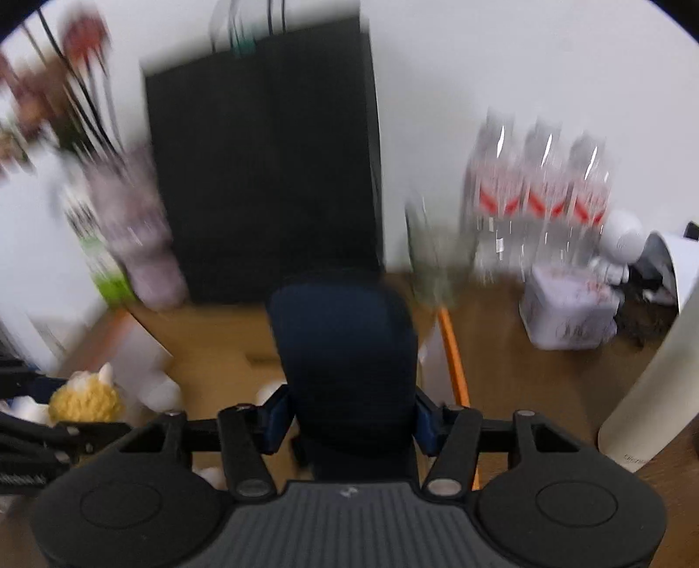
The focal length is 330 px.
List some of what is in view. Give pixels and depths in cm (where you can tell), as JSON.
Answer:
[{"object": "black bag", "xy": [267, 175], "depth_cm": 29.6}, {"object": "small tin", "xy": [568, 315], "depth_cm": 29.1}, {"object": "dark blue case", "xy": [345, 354], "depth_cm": 10.2}, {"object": "white flask", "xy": [651, 393]}, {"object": "water bottles", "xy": [542, 192]}, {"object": "table", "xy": [524, 380], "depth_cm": 28.9}]

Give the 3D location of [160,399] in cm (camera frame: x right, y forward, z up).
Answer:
(-19.3, 27.5, -8.8)

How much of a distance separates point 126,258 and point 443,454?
462 mm

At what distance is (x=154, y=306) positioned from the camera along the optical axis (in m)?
0.422

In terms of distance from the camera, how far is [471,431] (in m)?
0.079

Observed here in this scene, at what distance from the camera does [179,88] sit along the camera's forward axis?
0.241 m

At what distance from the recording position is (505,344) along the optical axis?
32.8 cm

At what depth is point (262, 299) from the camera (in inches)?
15.46

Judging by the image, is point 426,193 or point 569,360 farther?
point 426,193

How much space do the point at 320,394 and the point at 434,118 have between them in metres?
0.367

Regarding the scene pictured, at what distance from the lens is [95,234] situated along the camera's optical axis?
1.228 ft

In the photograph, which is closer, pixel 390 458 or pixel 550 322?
pixel 390 458

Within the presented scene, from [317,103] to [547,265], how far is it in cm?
30.4

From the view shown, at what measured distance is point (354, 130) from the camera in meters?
0.257

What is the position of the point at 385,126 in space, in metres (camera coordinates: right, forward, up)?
(0.039, 0.353, 0.226)

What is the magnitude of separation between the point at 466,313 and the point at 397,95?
278 mm

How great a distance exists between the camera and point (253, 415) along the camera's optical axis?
9.3cm

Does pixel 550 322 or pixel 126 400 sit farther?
pixel 550 322
